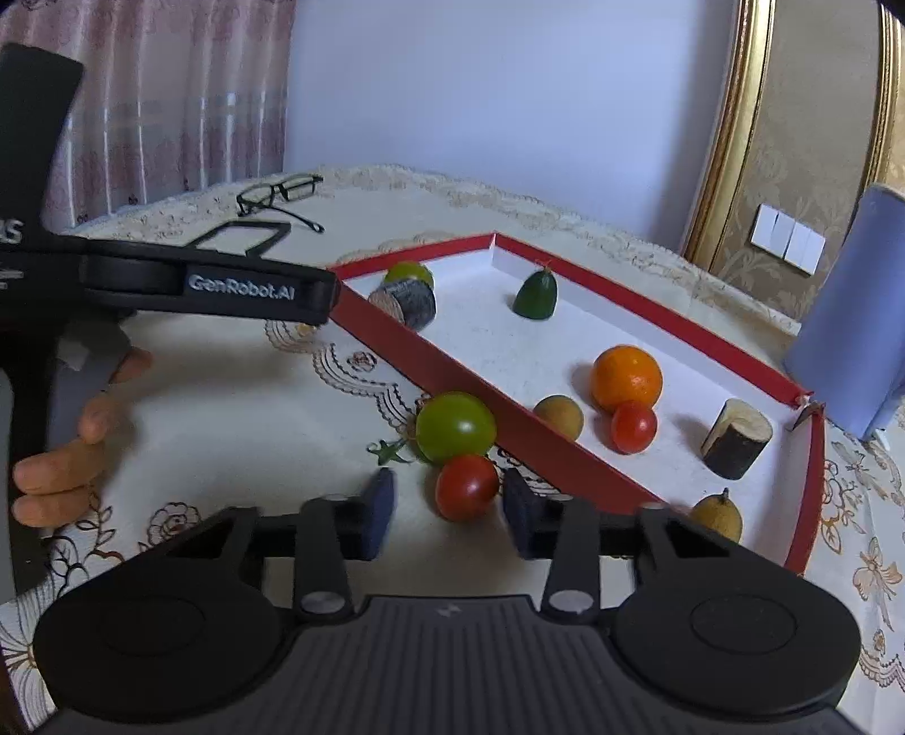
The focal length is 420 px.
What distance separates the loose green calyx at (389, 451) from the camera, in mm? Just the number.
194

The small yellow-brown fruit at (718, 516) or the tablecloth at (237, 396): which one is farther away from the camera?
tablecloth

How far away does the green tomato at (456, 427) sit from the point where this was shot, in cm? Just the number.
17.8

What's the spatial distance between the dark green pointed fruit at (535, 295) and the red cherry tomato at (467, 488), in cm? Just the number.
18.6

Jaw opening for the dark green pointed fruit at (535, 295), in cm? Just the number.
2.9

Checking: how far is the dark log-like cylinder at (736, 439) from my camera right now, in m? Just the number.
0.188

